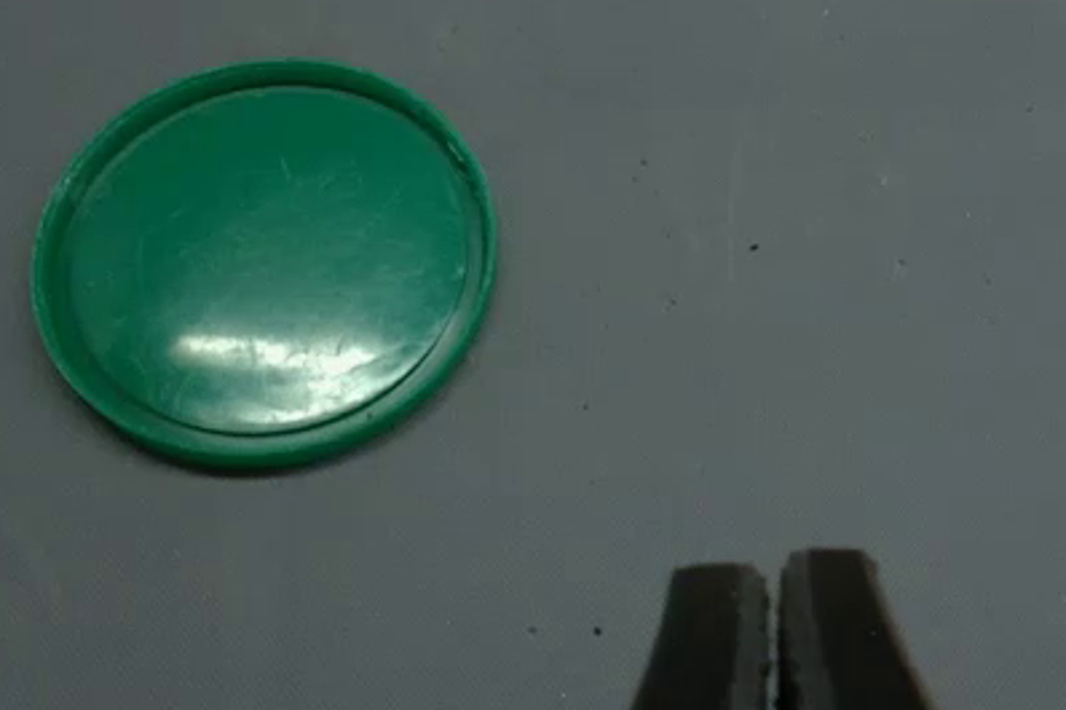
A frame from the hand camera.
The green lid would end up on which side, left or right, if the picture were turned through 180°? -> Right.
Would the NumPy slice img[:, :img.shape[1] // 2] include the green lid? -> Yes.
